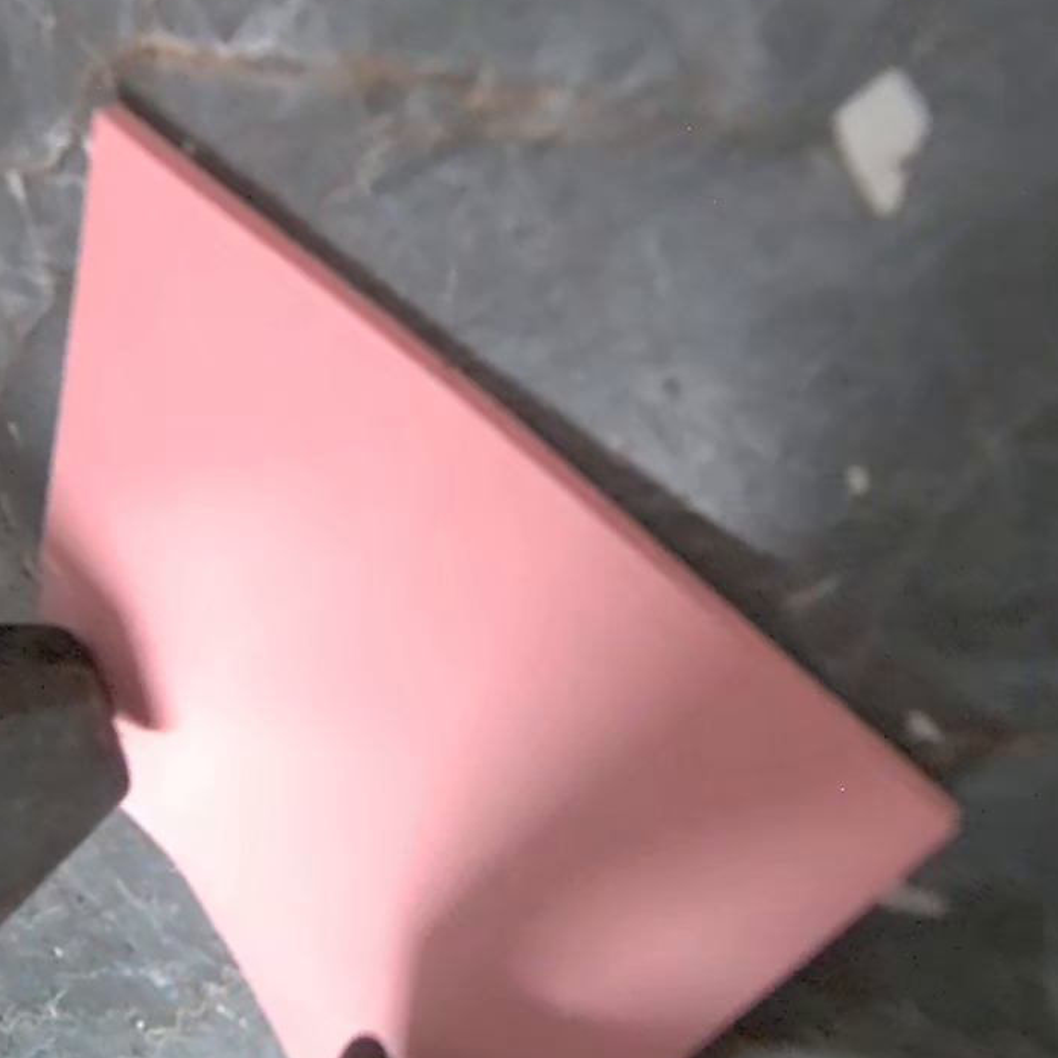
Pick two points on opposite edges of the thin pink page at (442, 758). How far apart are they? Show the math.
Actual size ≈ 8.0 cm
Edge pixels: (74, 324), (692, 1053)
Size in the image = √((692 - 74)² + (1053 - 324)²) = 956 px
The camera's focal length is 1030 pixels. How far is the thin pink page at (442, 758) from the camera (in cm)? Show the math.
Distance = focal length × actual size / size in the image = 1030 × 8.0 / 956 = 8.6 cm
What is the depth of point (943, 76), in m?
0.051
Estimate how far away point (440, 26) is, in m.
0.064
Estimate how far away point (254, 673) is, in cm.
9.8
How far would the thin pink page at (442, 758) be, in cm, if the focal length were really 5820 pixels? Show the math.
Distance = focal length × actual size / size in the image = 5820 × 8.0 / 956 = 48.7 cm
